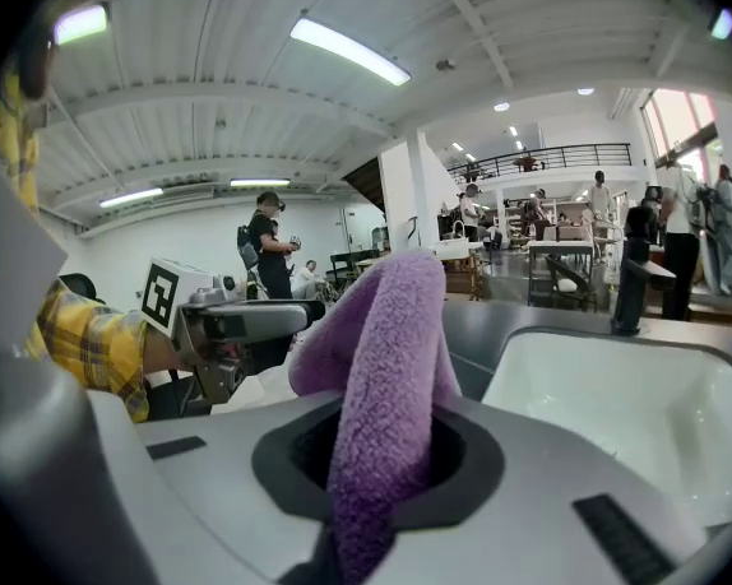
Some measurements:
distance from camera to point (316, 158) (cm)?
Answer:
348.8 centimetres
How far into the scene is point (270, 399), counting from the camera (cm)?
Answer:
124.6 centimetres
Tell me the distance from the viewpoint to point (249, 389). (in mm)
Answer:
1243 millimetres
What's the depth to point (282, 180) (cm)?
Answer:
346.2 centimetres
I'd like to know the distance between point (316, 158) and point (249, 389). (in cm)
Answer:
414.9 centimetres
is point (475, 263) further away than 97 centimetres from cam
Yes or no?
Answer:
yes
